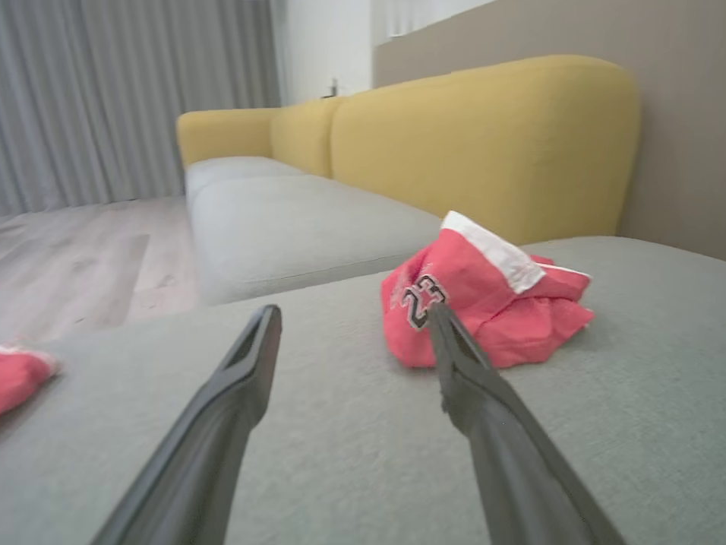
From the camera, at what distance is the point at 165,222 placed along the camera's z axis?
93.07 inches

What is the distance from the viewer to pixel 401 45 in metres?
1.596

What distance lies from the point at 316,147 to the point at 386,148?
26.16 inches

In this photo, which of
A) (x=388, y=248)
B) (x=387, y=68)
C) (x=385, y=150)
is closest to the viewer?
(x=388, y=248)

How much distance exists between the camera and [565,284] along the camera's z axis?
1.041 ft

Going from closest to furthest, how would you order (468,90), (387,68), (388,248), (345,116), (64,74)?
(388,248), (468,90), (345,116), (387,68), (64,74)

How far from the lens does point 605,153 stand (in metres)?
0.759

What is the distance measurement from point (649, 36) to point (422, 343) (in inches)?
36.07

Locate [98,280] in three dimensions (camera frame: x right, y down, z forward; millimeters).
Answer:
(-1105, 31, 1499)

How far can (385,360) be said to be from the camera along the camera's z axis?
0.300 meters

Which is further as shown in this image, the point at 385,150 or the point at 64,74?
the point at 64,74

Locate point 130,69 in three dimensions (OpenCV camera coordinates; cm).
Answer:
(-185.2, -162.4, 291.8)

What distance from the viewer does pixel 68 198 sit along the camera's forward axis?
2.971m

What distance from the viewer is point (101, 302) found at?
51.53 inches

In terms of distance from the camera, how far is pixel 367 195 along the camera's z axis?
1.133 m

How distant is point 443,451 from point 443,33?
1500 millimetres

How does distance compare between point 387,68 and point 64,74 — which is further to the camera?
point 64,74

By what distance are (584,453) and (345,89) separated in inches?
88.70

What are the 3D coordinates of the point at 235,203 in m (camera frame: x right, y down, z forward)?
(-0.363, -0.197, 1.058)

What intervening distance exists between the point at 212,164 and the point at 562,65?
194.0cm

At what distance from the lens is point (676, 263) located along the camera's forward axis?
511mm

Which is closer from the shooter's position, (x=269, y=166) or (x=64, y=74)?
(x=269, y=166)

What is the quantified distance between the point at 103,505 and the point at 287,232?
59.5 cm
